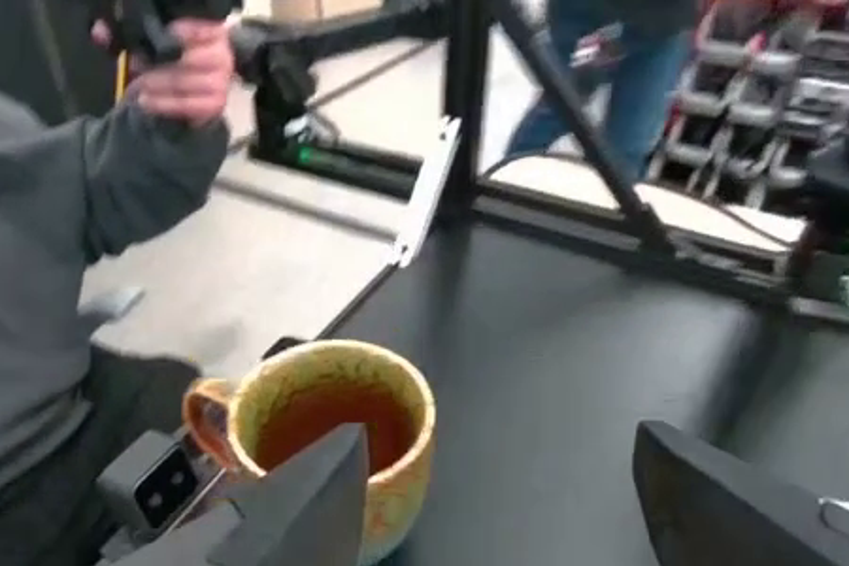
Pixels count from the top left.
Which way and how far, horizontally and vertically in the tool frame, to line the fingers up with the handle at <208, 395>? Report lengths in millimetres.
134 millimetres left, 84 millimetres down

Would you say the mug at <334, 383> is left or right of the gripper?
Left

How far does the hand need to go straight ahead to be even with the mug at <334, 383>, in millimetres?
About 220 millimetres

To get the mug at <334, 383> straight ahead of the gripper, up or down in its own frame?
Down

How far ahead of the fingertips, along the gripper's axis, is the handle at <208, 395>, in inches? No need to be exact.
About 8 inches

